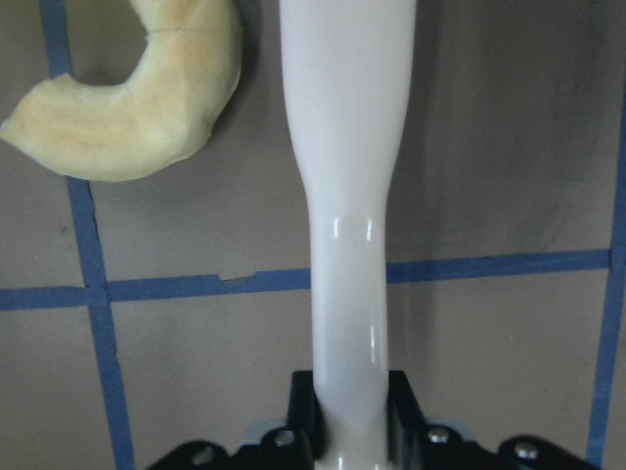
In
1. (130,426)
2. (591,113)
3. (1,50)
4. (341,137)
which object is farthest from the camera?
(130,426)

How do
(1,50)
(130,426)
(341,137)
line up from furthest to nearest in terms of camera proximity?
(130,426), (1,50), (341,137)

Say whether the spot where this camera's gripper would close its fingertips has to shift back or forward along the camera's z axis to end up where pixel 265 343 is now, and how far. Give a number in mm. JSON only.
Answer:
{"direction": "forward", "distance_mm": 56}

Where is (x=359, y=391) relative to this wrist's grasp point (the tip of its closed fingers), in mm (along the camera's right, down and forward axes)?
(2, -12, -23)

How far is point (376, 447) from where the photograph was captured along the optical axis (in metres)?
0.14

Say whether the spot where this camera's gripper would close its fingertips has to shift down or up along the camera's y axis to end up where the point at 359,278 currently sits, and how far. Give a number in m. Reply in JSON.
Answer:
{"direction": "up", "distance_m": 0.046}

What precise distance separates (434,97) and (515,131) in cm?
4.0

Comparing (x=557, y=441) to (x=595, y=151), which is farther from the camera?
(x=557, y=441)

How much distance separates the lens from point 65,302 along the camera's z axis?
203 millimetres

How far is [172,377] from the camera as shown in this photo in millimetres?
216

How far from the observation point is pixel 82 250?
0.20 metres

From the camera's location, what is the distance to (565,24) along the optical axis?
191 mm

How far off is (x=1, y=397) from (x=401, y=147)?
22.0cm

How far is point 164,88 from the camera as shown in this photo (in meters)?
0.16

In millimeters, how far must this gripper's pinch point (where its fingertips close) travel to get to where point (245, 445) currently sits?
54

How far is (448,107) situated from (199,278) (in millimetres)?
134

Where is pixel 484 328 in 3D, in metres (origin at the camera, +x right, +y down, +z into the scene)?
(0.081, 0.047, 0.222)

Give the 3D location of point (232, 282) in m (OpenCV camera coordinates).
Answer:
(-0.040, 0.023, 0.207)

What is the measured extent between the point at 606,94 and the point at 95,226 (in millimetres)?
233

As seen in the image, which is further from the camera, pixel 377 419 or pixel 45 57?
pixel 45 57

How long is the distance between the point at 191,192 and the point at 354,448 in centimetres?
12.2

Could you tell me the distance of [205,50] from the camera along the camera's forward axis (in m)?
0.16

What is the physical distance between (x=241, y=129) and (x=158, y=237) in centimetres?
6.0

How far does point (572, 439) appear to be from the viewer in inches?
9.51

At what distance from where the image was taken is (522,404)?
23.4 centimetres

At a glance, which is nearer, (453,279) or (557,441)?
(453,279)

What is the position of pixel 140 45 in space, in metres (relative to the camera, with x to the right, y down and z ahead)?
(-0.073, -0.076, 0.184)
